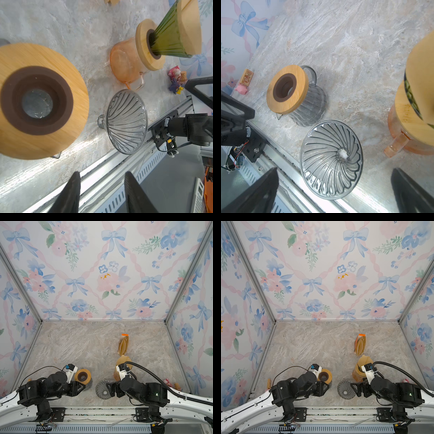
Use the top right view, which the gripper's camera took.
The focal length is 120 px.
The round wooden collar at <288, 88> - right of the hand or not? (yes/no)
No

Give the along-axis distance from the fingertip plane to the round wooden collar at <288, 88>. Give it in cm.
About 17.8 centimeters, forward only.

